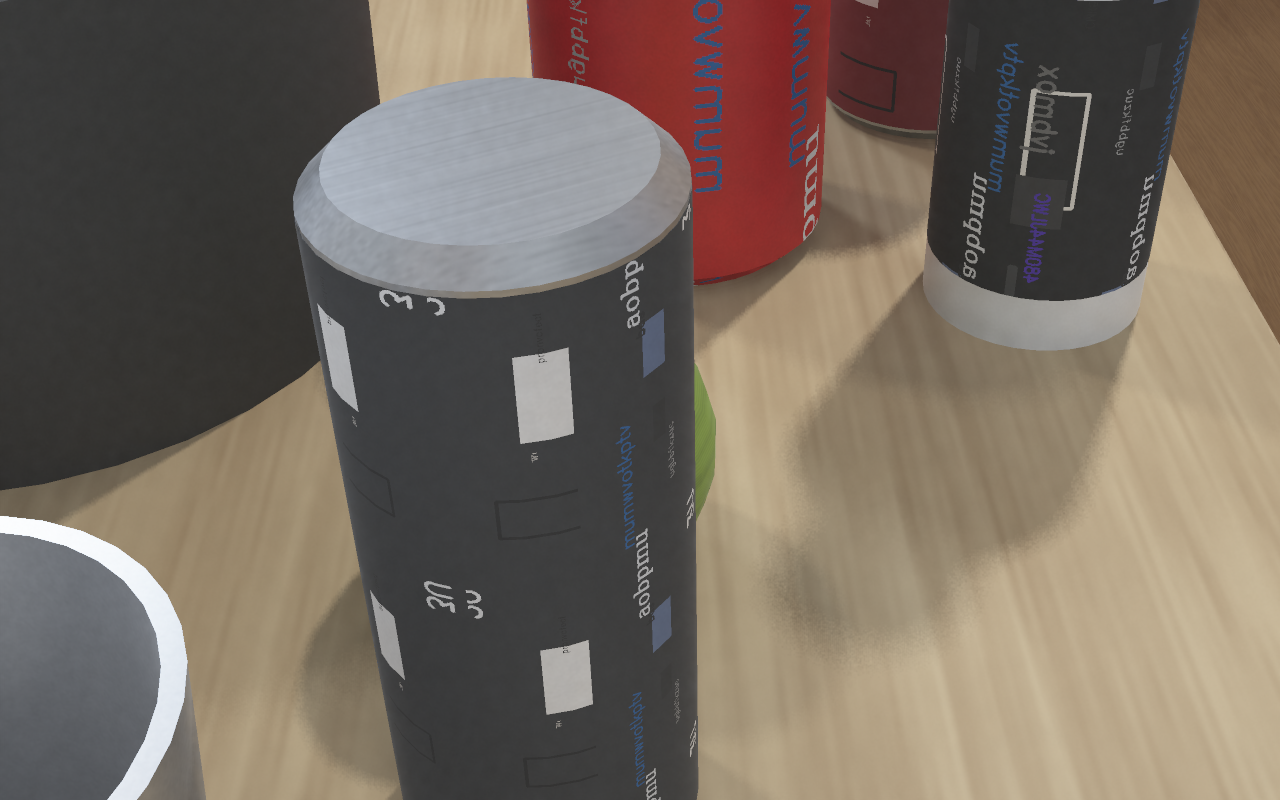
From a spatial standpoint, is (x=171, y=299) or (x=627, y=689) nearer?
(x=627, y=689)

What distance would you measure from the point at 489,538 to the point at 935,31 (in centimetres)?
29.3

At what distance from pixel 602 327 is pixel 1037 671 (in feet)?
0.505

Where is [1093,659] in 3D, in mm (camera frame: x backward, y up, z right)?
(-316, -51, 90)

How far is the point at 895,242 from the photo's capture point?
44.0cm

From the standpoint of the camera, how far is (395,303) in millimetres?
196

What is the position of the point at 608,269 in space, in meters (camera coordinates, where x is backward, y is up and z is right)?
(-0.196, 0.016, -0.004)

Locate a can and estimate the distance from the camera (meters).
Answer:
(516, 432), 0.206 meters

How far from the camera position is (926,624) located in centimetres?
32.5

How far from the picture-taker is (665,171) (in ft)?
0.682

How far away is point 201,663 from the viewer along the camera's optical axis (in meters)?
0.322

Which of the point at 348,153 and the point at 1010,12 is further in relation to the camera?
the point at 1010,12

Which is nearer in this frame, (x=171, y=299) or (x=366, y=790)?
(x=366, y=790)

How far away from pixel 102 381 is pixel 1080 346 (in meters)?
0.234

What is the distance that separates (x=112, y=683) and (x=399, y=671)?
48mm

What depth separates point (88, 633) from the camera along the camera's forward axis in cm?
20.8

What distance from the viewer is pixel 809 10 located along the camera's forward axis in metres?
0.388

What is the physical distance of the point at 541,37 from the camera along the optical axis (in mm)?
398
